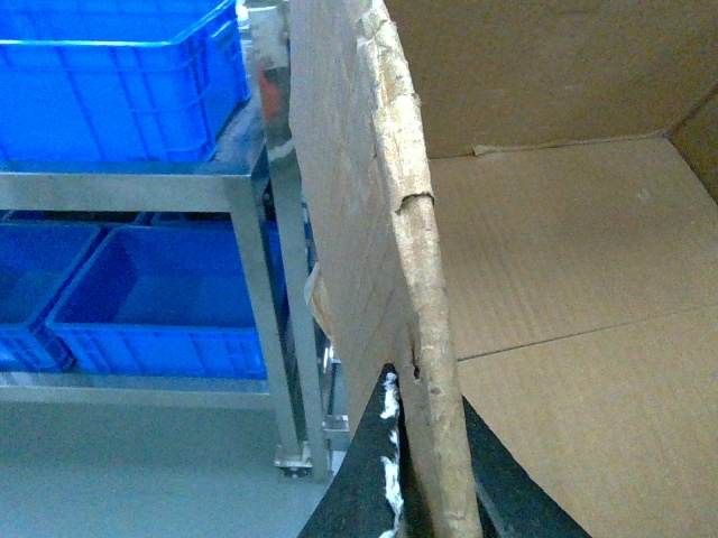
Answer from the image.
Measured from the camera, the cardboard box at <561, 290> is 299 mm away.
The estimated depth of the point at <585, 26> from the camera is 257 mm.
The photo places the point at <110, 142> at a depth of 578 mm.
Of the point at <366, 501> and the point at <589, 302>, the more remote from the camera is the point at <589, 302>.
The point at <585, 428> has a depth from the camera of 256 mm.
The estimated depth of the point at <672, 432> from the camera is 261 mm.
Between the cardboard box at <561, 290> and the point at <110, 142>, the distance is 567 mm.
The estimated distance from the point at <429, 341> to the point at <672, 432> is 268 mm.
